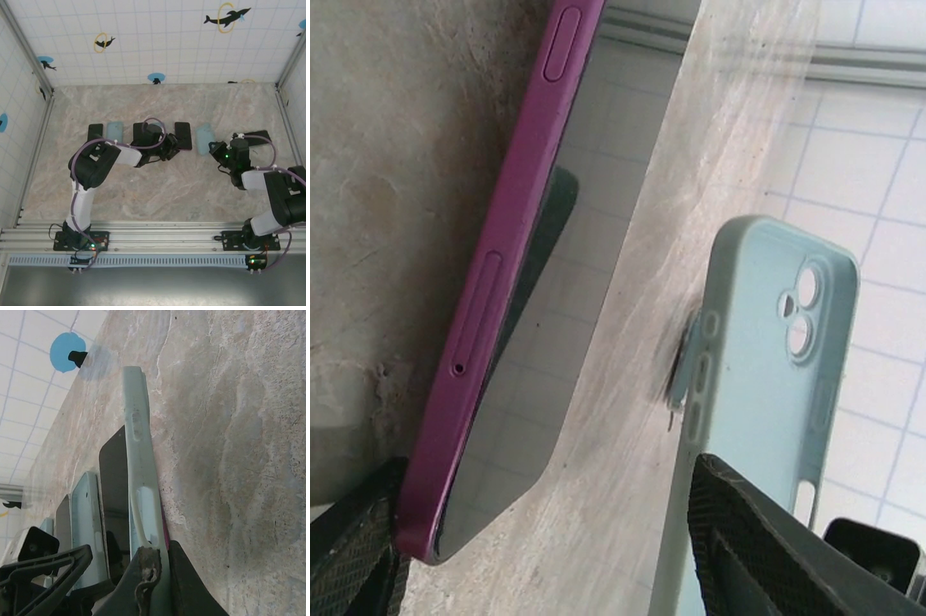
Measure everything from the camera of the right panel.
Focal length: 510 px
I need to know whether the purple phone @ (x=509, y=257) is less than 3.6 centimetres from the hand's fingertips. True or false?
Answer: false
